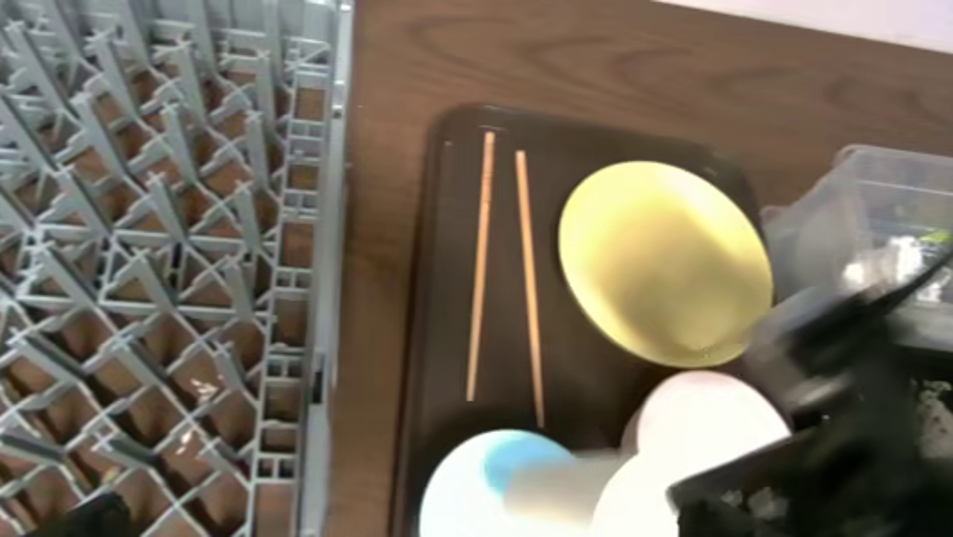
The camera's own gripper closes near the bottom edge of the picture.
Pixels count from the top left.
Input: Along the tool's pointing axis, how far past the tip is the black tray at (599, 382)?
Output: 31cm
Input: Which way is the black tray from the fingertips, left or right, and how far?
Output: 15cm to the right
